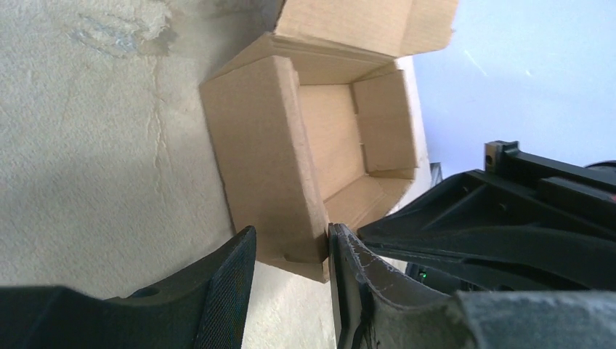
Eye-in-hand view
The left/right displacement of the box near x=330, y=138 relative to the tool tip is 0.023 metres right.
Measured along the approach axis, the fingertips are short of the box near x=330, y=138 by 0.113 metres.
